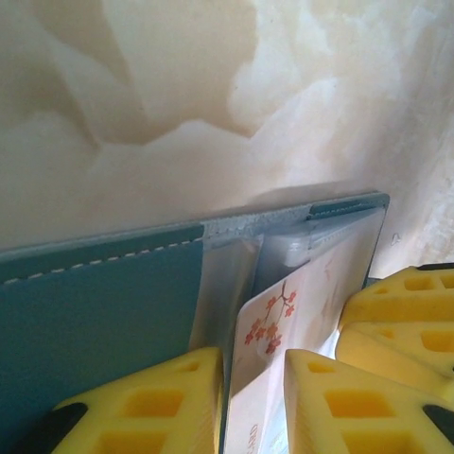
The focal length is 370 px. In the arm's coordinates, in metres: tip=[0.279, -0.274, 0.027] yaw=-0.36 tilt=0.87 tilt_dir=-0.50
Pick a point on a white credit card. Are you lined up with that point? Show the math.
White credit card: pixel (277, 313)
Spot straight below the gripper: (254, 366)
Error right in the image ≈ 0.008 m
Error up in the image ≈ 0.014 m
Image right, in the arm's axes = (cos(yaw), sin(yaw)) = (cos(-0.36), sin(-0.36)) = (0.936, -0.352)
Image up, in the arm's axes = (-sin(yaw), cos(yaw)) = (0.352, 0.936)
Move = error right · image right + error up · image up = 0.008 · (0.936, -0.352) + 0.014 · (0.352, 0.936) = (0.012, 0.010) m
Goal = tip + move = (0.279, -0.274) + (0.012, 0.010) = (0.291, -0.264) m
Distance to move = √(0.012² + 0.010²) = 0.016 m
Lined up (within 0.02 m)? 0.016 < 0.02, so yes
